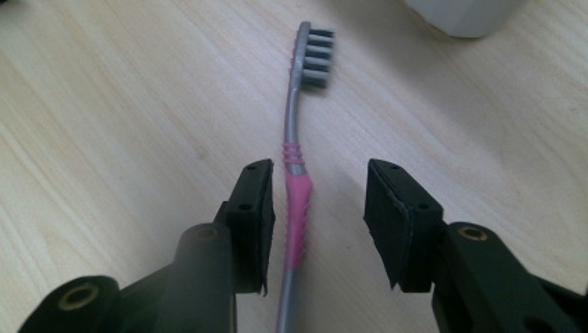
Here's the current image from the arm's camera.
### What distance is there between pixel 196,243 and the handle at pixel 297,208?
1: 12 centimeters
2: 6 centimeters
3: 24 centimeters
2: 6 centimeters

### Is the separation between the handle at pixel 297,208 and the camera under 6 centimeters?
1: Yes
2: No
2: No

### What distance separates pixel 541,125 from the camera?
1: 6 centimeters
2: 13 centimeters
3: 9 centimeters
2: 13 centimeters

### Tell me how far it is between pixel 361,274 and pixel 79,85.
1: 11 centimeters
2: 25 centimeters
3: 16 centimeters
3: 16 centimeters

